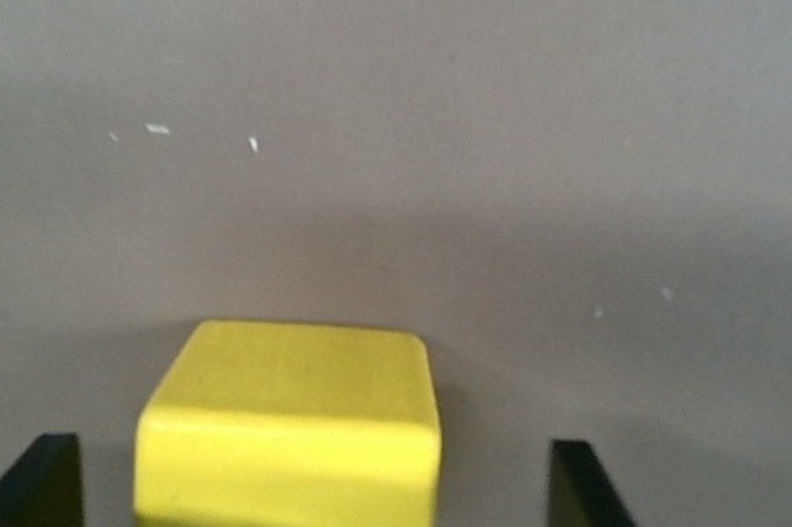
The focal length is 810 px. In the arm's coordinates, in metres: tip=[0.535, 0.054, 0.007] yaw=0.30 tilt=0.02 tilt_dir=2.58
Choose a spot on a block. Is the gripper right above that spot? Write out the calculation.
Block: at (288, 467)
Where the gripper would land: (323, 461)
Gap right in the image ≈ -0.003 m
Gap up in the image ≈ 0.014 m
Image right, in the arm's axes = (cos(yaw), sin(yaw)) = (cos(0.30), sin(0.30)) = (0.955, 0.296)
Image up, in the arm's axes = (-sin(yaw), cos(yaw)) = (-0.296, 0.955)
Move = gap right · image right + gap up · image up = -0.003 · (0.955, 0.296) + 0.014 · (-0.296, 0.955) = (-0.007, 0.012) m
Target = tip + move = (0.535, 0.054) + (-0.007, 0.012) = (0.528, 0.066) m
Length of the move = √((-0.007)² + 0.012²) = 0.014 m
Lined up (within 0.02 m)? 0.014 < 0.02, so yes
